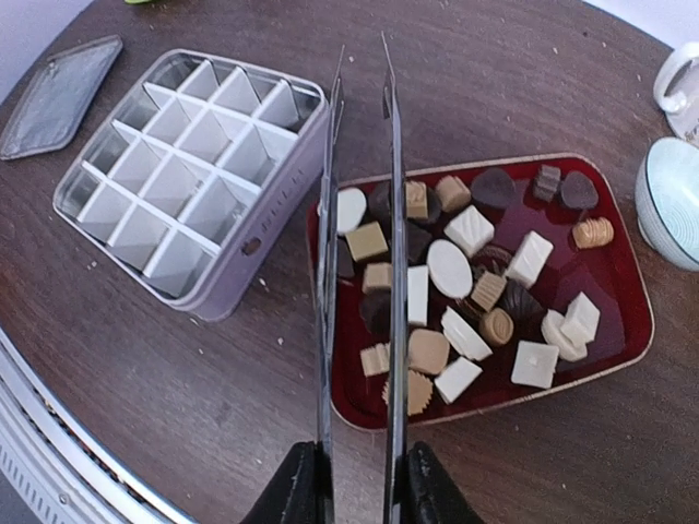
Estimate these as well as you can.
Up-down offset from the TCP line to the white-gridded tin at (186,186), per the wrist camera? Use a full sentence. For the arm to point straight at the white-gridded tin at (186,186), its up/down shift in the gripper's own frame is 3.2 cm up.
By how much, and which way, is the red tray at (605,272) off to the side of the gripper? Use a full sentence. Measured sideways from the fingers, the position of the red tray at (605,272) is 19.1 cm right.
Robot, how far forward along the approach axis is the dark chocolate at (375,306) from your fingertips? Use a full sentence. Counting only the direction the gripper points, the dark chocolate at (375,306) is ahead of the jaw tips by 13.0 cm.
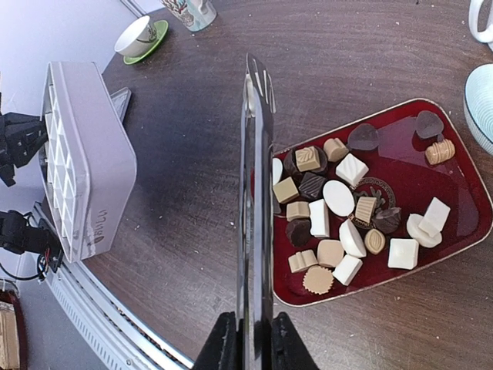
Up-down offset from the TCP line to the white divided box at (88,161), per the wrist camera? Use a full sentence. For the arm to point straight at the white divided box at (88,161), its up/down shift in the gripper's own frame is 3.3 cm up.
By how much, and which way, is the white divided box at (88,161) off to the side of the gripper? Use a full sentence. Measured sideways from the fingers, the position of the white divided box at (88,161) is 12.5 cm left.
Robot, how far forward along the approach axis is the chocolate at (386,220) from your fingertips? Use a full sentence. Counting only the direction the gripper points, the chocolate at (386,220) is ahead of the jaw tips by 12.5 cm.
